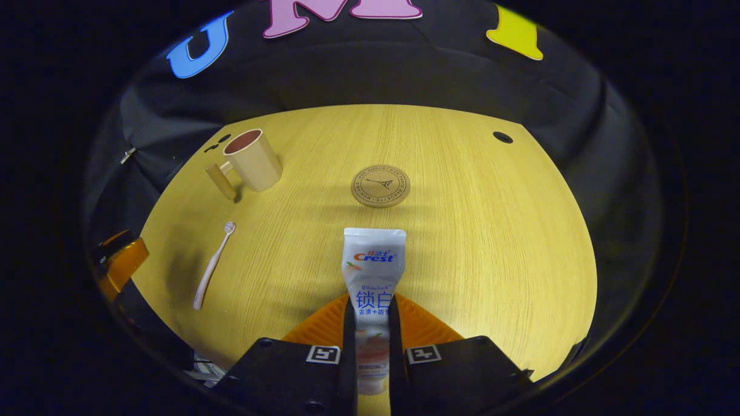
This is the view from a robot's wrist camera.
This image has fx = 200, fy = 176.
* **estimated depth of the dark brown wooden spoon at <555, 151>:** Not in view.
